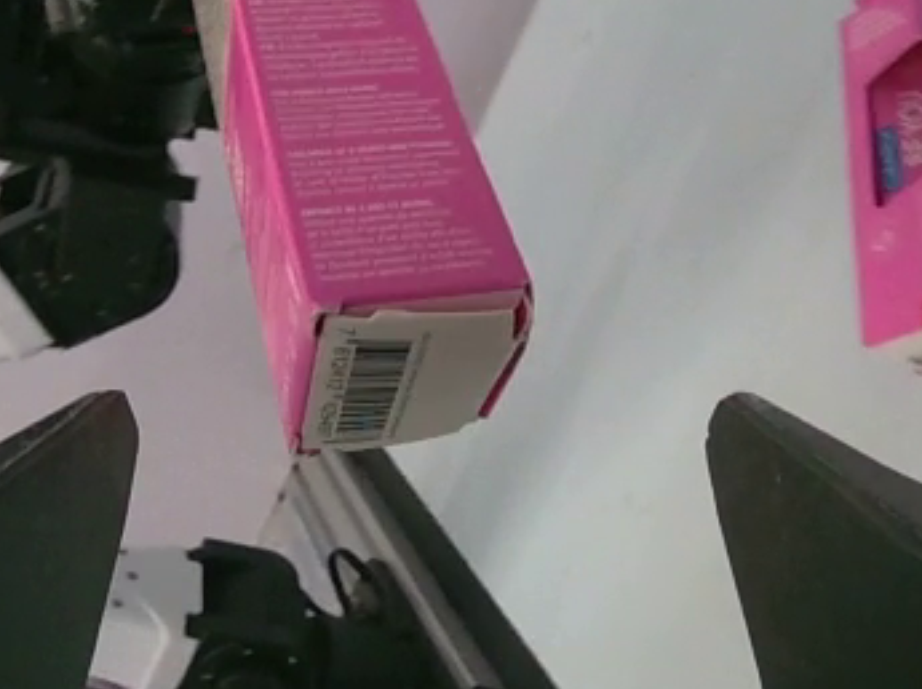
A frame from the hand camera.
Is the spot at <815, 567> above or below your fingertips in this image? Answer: Below.
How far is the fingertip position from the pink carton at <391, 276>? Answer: 0.019 metres.
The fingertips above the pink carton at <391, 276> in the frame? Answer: No.
